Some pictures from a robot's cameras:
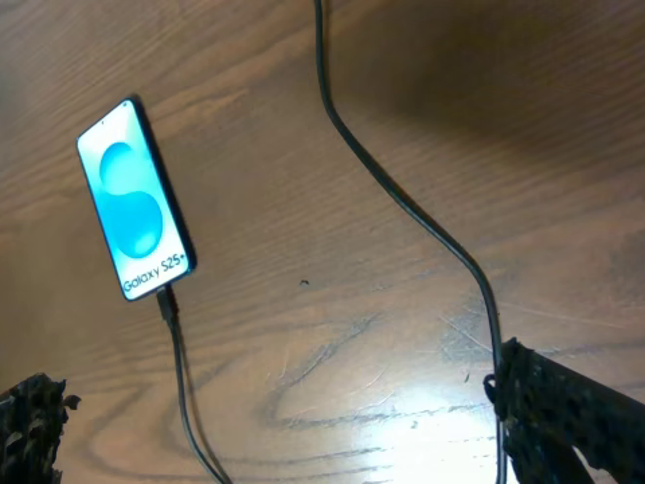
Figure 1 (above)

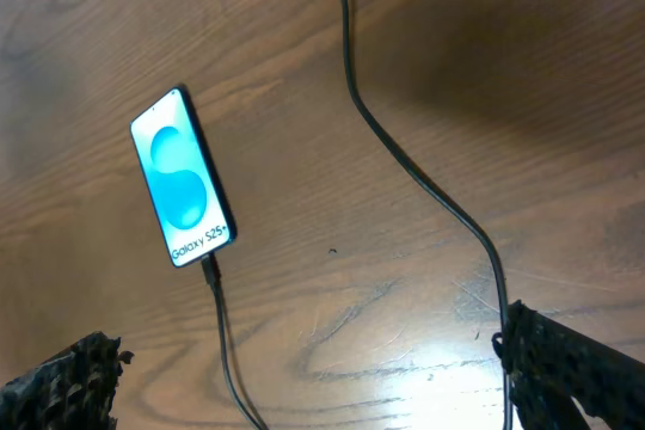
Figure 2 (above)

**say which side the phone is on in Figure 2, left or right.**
Left.

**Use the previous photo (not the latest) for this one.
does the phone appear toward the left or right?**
Left.

